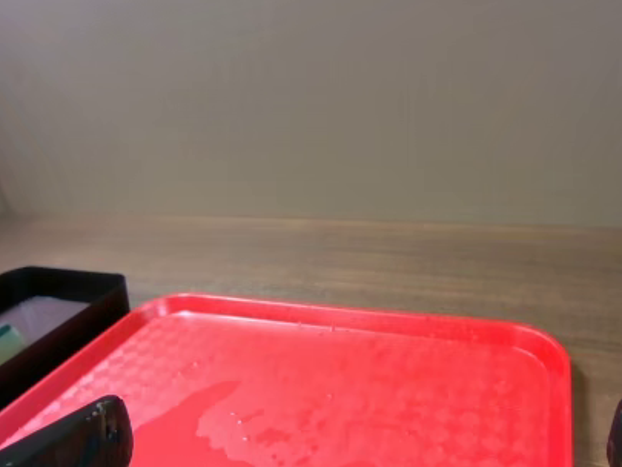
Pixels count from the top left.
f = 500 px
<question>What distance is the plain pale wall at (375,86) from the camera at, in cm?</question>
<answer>Somewhere near 59.6 centimetres.</answer>
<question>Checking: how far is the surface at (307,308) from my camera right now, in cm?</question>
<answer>46.7 centimetres from the camera.</answer>
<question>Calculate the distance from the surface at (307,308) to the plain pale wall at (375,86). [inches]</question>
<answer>Around 11.4 inches.</answer>
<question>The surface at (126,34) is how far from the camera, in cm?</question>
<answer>Maybe 72.1 centimetres.</answer>
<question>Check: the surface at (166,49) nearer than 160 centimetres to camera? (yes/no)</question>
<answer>yes</answer>
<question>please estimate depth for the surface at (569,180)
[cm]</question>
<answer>Close to 53.8 centimetres.</answer>
